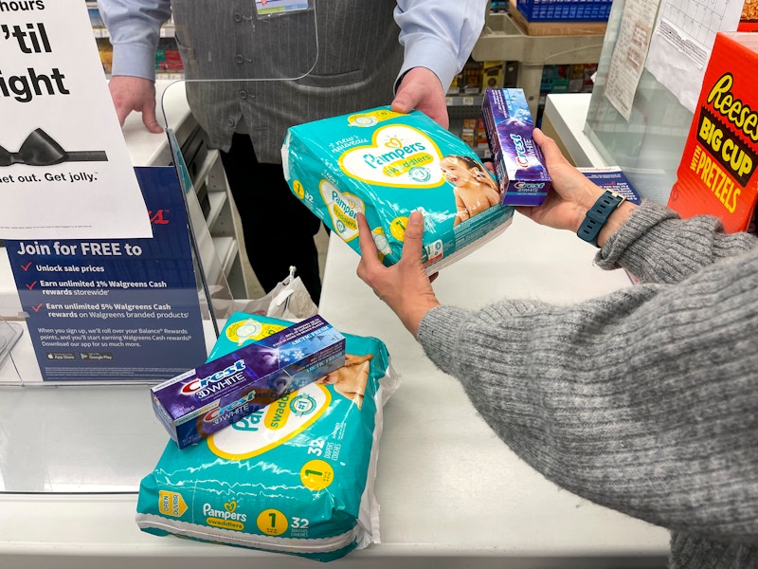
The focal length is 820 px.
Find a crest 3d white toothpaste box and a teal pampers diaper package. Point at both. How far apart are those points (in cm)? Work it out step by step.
Crest 3d white toothpaste box: pixel (247, 379), depth ≈ 76.1 cm
Teal pampers diaper package: pixel (282, 462), depth ≈ 72.2 cm
Offset across the image ≈ 7.7 cm
Depth offset = 76.1 − 72.2 = 3.9 cm
Total distance = √(offset across the image² + depth offset²) = √(7.7² + 3.9²) = 8.6 cm
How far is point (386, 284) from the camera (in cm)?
85.4
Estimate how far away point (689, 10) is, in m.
1.031
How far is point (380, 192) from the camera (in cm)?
84.5
